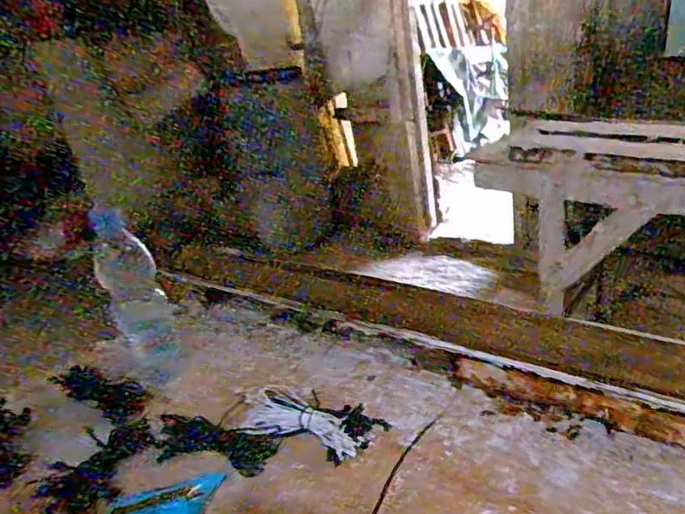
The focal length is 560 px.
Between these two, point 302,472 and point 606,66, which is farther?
point 606,66

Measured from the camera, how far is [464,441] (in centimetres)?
58.7

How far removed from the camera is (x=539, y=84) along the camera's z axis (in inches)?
85.33

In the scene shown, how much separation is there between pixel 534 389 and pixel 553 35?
1861 mm

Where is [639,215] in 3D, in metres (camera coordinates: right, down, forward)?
(0.768, -0.105, 1.356)

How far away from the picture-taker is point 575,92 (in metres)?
2.148

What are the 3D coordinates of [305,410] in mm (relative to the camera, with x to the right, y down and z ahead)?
(-38, 176, 627)

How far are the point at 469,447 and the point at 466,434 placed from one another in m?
0.021

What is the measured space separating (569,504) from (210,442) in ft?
1.268

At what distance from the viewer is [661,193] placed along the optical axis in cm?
131.2

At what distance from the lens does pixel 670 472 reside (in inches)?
18.83

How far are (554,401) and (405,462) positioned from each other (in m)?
0.184

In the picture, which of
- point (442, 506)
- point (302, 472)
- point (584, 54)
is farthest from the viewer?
point (584, 54)

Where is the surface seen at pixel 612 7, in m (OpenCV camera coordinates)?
(1.021, -0.920, 2.081)

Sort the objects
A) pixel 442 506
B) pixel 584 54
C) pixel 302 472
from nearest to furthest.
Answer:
pixel 442 506 < pixel 302 472 < pixel 584 54

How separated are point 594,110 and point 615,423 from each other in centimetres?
191.8

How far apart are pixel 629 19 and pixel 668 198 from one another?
1109 mm

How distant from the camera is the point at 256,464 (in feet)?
2.007

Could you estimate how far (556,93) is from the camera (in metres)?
2.158

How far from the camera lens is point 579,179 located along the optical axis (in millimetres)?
1427

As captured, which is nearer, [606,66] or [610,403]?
[610,403]

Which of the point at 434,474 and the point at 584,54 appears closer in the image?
the point at 434,474

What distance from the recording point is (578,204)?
1.442 metres
